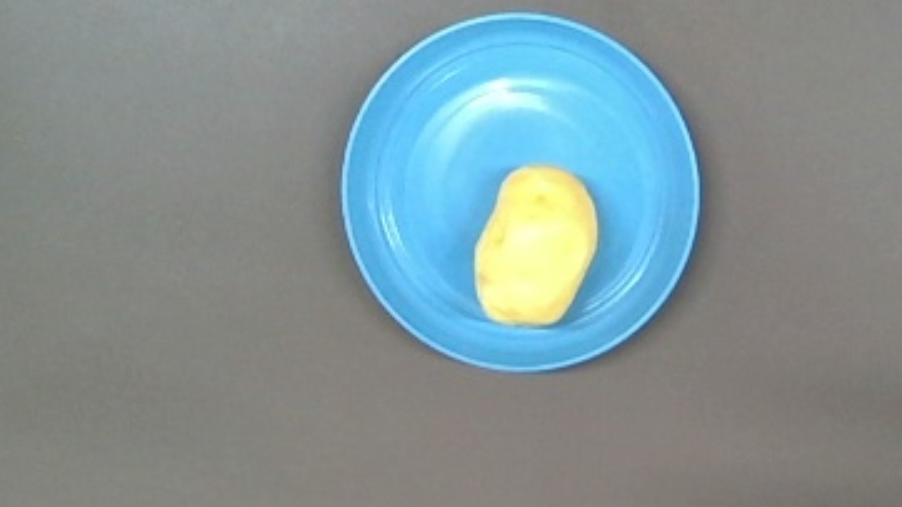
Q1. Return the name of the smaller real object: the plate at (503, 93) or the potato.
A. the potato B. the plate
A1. A.

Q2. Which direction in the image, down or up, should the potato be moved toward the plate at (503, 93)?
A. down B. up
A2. B.

